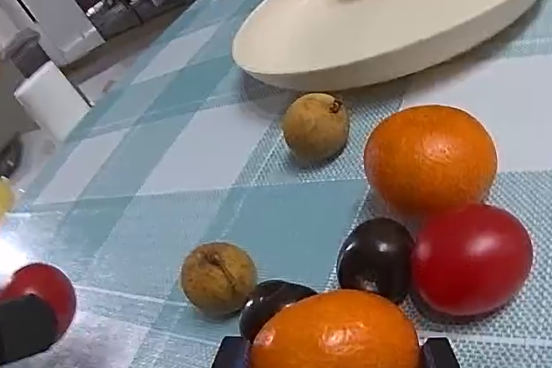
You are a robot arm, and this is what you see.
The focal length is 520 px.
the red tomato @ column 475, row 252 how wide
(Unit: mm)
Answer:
30 millimetres
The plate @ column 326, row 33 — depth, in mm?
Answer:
284 millimetres
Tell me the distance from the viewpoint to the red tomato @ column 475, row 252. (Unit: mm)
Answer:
119 millimetres
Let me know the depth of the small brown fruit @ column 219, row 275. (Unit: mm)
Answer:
162 millimetres
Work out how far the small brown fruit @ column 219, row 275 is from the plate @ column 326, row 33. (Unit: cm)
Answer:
18.0 centimetres
